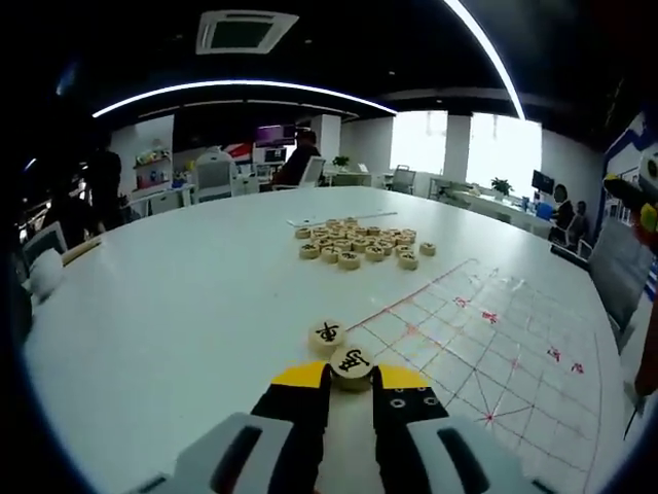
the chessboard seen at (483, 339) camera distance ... 0.152 m.
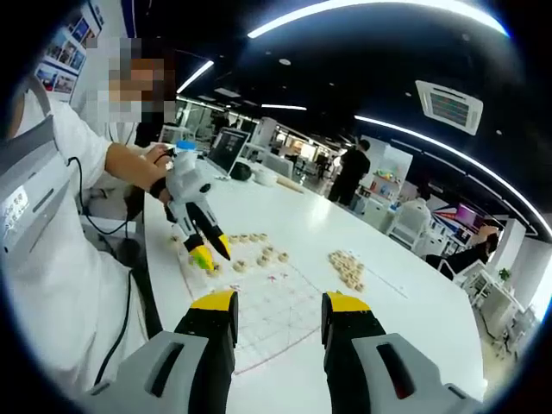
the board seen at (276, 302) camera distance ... 0.300 m.
